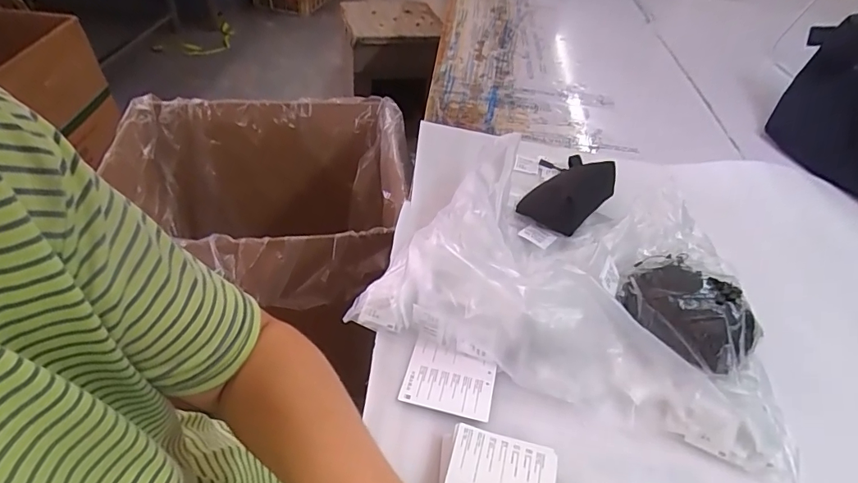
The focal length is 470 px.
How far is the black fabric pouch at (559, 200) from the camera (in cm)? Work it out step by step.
Edges: (545, 227), (613, 161)
Real size ≈ 13.9 cm
Size in the image = √((613 - 545)² + (227 - 161)²) = 95 px
Depth = focal length · real size / size in the image = 470 · 13.9 / 95 = 68.8 cm
